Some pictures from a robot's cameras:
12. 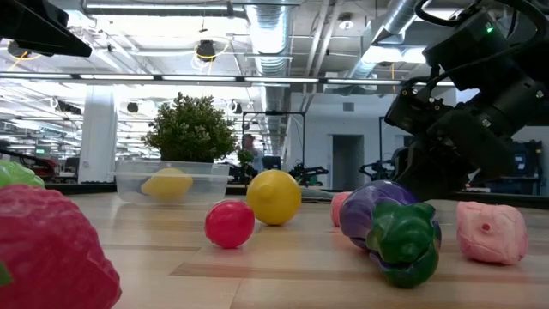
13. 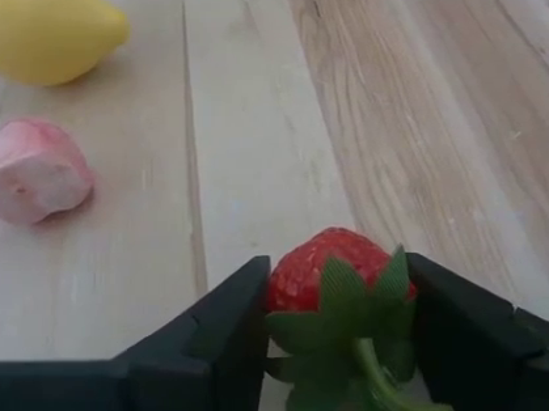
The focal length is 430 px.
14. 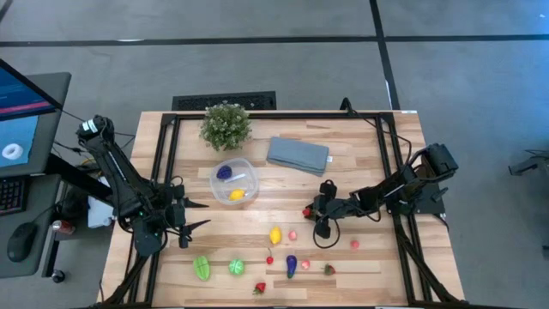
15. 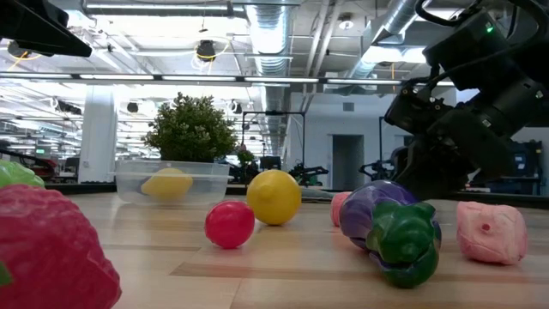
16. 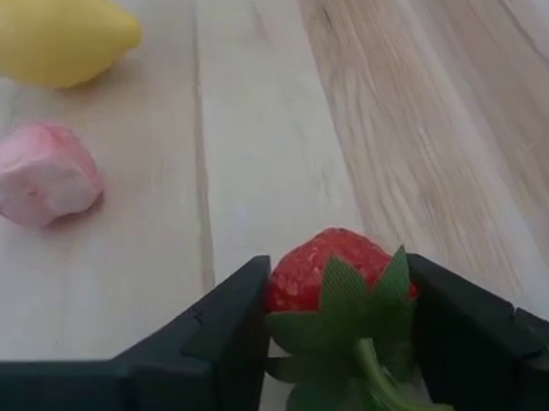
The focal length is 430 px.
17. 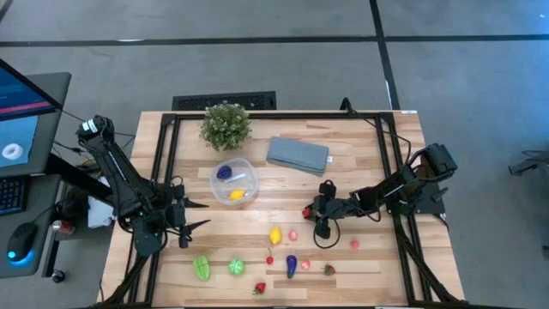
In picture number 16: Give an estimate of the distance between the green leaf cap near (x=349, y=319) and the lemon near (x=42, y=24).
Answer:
134 millimeters
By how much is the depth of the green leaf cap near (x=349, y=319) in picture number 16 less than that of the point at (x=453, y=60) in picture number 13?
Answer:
60 millimeters
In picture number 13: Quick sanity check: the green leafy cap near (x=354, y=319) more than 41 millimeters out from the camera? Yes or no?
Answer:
Yes
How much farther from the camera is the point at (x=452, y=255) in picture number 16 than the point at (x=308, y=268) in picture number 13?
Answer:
25 millimeters
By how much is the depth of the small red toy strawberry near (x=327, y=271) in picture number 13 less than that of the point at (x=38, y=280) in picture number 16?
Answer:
47 millimeters
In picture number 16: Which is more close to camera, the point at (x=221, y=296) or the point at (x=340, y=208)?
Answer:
The point at (x=221, y=296)
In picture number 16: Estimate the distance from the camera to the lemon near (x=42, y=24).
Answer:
140 millimeters
